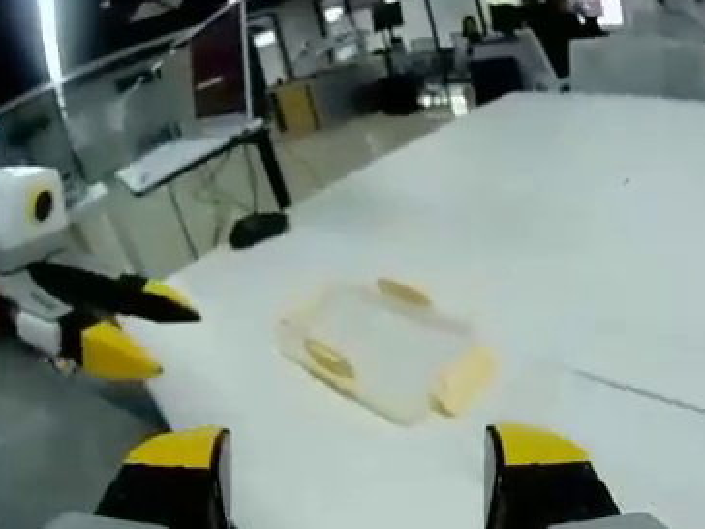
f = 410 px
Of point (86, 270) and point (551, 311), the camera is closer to point (86, 270).
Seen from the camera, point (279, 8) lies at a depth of 4.80 meters.
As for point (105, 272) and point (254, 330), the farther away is point (254, 330).
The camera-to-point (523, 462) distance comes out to 0.08 meters.
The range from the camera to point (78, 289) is 0.26 meters.
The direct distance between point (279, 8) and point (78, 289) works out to 5.80 meters.
